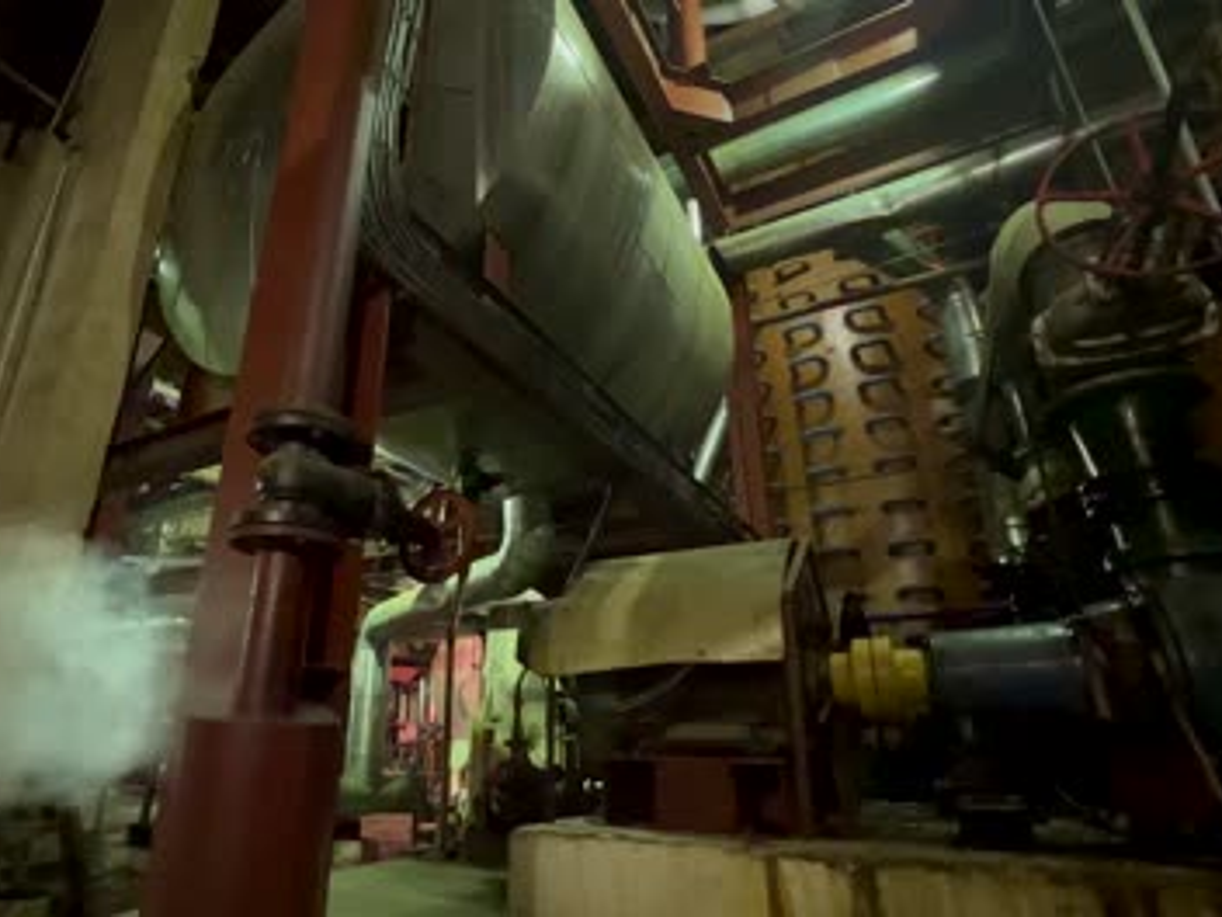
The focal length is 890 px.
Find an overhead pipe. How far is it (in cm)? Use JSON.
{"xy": [904, 196], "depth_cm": 427.0}
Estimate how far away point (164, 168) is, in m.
2.990
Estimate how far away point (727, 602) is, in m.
2.688
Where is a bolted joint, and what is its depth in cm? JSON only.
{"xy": [307, 501], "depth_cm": 173.8}
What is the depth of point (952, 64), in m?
4.197
